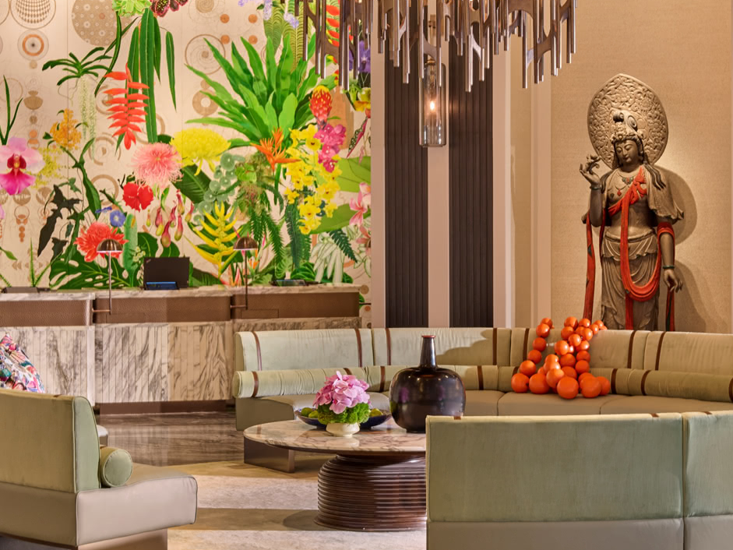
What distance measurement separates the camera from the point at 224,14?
40.3ft

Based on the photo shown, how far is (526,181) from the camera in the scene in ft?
37.7

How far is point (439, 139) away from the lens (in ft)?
34.1

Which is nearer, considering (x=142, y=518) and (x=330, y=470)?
(x=142, y=518)

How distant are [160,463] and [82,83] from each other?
4.35 meters

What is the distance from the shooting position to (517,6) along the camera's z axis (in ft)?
22.8

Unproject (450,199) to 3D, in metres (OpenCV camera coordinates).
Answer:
(0.62, -0.56, 10.71)

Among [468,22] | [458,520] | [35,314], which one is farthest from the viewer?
[35,314]

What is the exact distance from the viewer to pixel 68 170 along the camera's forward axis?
12110 millimetres

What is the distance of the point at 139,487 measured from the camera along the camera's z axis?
20.5ft

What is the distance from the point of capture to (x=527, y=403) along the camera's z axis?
353 inches

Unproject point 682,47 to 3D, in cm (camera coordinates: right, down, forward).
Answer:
(238, -172, 1091)

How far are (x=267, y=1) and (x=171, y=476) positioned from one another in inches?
265

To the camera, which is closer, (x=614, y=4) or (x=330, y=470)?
(x=330, y=470)

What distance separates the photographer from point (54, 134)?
12075 millimetres

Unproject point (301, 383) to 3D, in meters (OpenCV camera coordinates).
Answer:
(-0.43, 0.71, 9.47)

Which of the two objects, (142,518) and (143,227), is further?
(143,227)

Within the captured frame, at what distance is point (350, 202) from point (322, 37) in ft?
18.6

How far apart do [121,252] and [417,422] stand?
5343 millimetres

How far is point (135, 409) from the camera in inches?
444

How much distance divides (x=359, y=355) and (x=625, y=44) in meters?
3.27

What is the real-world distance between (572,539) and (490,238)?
5189 millimetres

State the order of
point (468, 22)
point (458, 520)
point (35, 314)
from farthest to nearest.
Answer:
1. point (35, 314)
2. point (468, 22)
3. point (458, 520)
